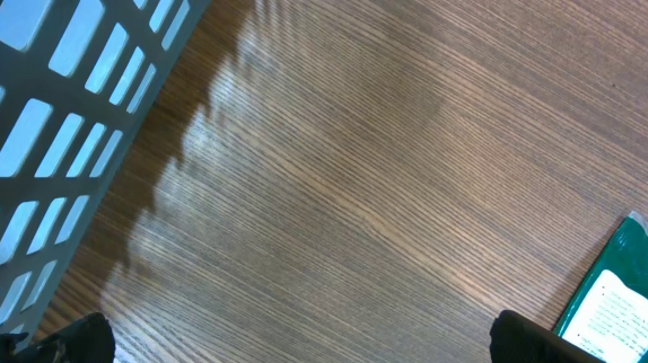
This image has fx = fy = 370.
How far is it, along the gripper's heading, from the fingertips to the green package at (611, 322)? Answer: About 11 centimeters.
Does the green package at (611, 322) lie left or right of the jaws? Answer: Right.
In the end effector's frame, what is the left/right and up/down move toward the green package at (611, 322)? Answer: 20 centimeters right, 10 centimeters down.
